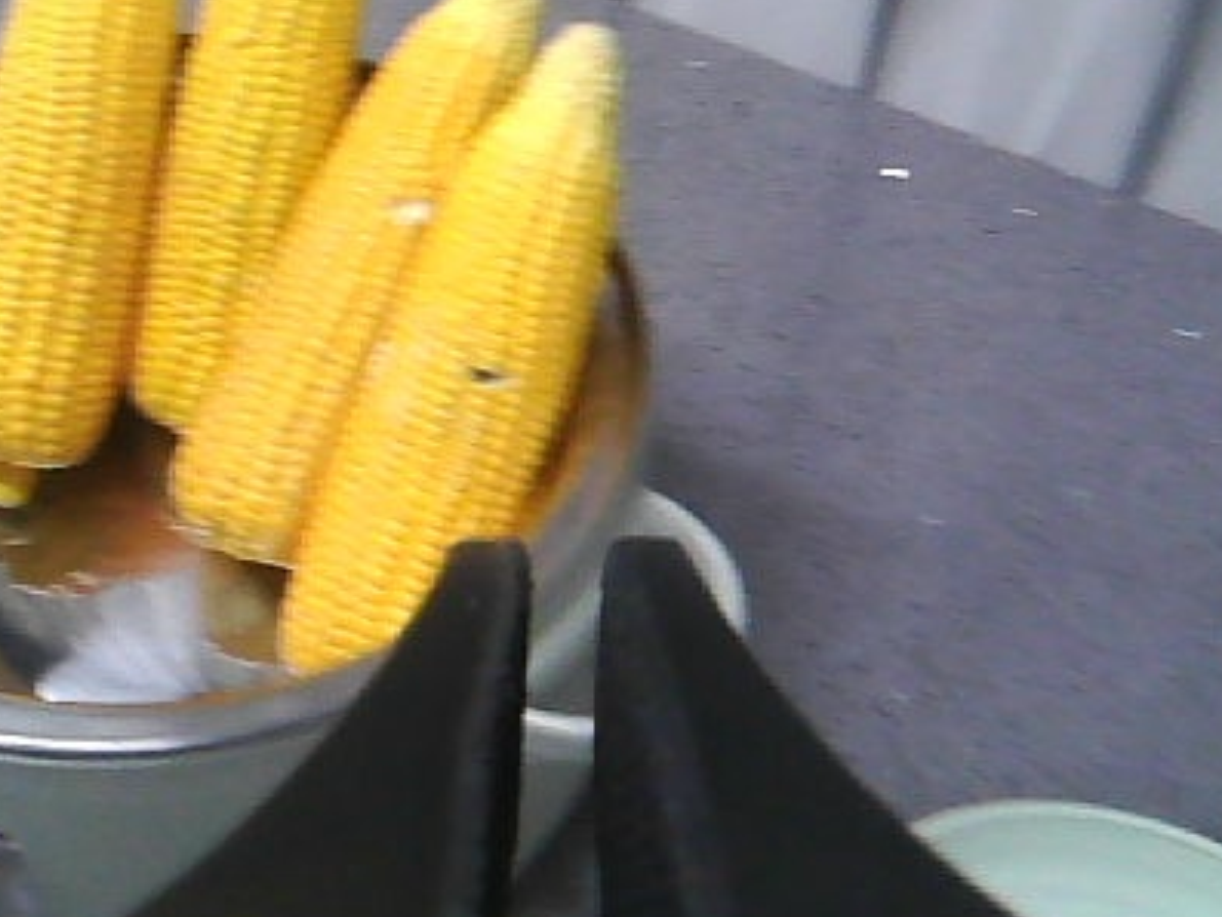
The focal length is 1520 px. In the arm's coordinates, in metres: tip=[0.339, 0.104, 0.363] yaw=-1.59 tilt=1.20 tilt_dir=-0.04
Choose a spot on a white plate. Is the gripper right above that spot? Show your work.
White plate: pixel (1146, 900)
Going straight down, the gripper lands at: (571, 654)
Offset right in the image ~ 0.168 m
Offset up in the image ~ 0.116 m (measured in the arm's xy plane; from this camera angle, the point appears below the landing spot)
Image right, in the arm's axes = (cos(yaw), sin(yaw)) = (cos(-1.59), sin(-1.59)) = (-0.019, -1.000)
Image up, in the arm's axes = (-sin(yaw), cos(yaw)) = (1.000, -0.019)
Move = offset right * image right + offset up * image up = 0.168 * (-0.019, -1.000) + 0.116 * (1.000, -0.019) = (0.113, -0.170) m
New position = tip + move = (0.339, 0.104) + (0.113, -0.170) = (0.452, -0.066) m
Distance to move = sqrt(0.113**2 + (-0.170)**2) = 0.204 m
Lined up (within 0.02 m)? 0.204 >= 0.02, so no
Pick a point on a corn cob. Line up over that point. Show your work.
Corn cob: pixel (26, 352)
Going straight down, the gripper lands at: (571, 654)
Offset right in the image ~ -0.130 m
Offset up in the image ~ 0.213 m
Image right, in the arm's axes = (cos(yaw), sin(yaw)) = (cos(-1.59), sin(-1.59)) = (-0.019, -1.000)
Image up, in the arm's axes = (-sin(yaw), cos(yaw)) = (1.000, -0.019)
Move = offset right * image right + offset up * image up = -0.130 * (-0.019, -1.000) + 0.213 * (1.000, -0.019) = (0.215, 0.126) m
New position = tip + move = (0.339, 0.104) + (0.215, 0.126) = (0.554, 0.230) m
Distance to move = sqrt(0.215**2 + 0.126**2) = 0.249 m
Lined up before moving (within 0.02 m)? 0.249 >= 0.02, so no
